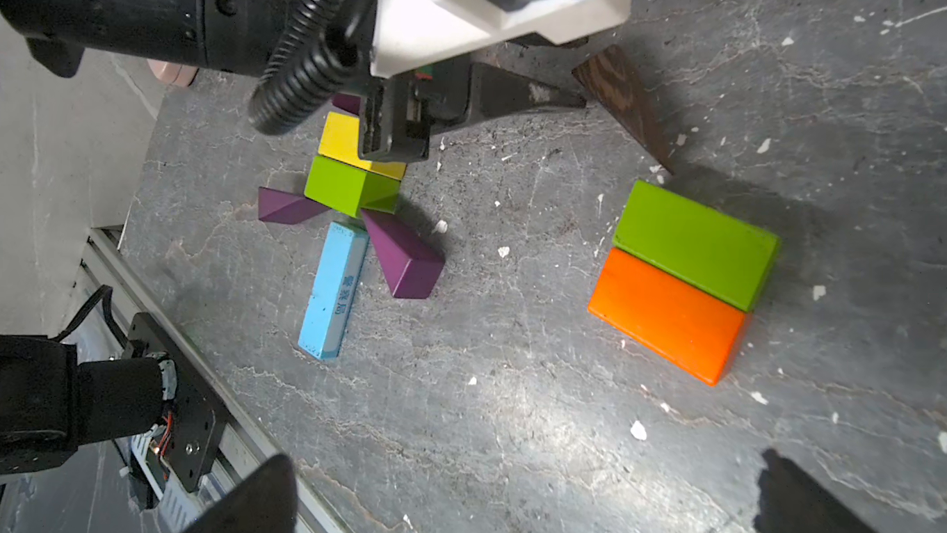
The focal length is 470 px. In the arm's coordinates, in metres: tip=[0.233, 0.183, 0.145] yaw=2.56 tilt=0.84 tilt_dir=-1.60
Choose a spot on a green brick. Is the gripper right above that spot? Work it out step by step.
Green brick: pixel (694, 245)
Where the gripper would land: (690, 394)
Offset right in the picture ≈ 0.011 m
Offset up in the picture ≈ 0.058 m
Picture right, in the arm's axes = (cos(yaw), sin(yaw)) = (cos(2.56), sin(2.56)) = (-0.836, 0.549)
Picture up, in the arm's axes = (-sin(yaw), cos(yaw)) = (-0.549, -0.836)
Move = offset right · picture right + offset up · picture up = 0.011 · (-0.836, 0.549) + 0.058 · (-0.549, -0.836) = (-0.041, -0.042) m
Target = tip + move = (0.233, 0.183) + (-0.041, -0.042) = (0.192, 0.141) m
Length of the move = √((-0.041)² + (-0.042)²) = 0.059 m
Lined up (within 0.02 m)? 0.059 ≥ 0.02, so no
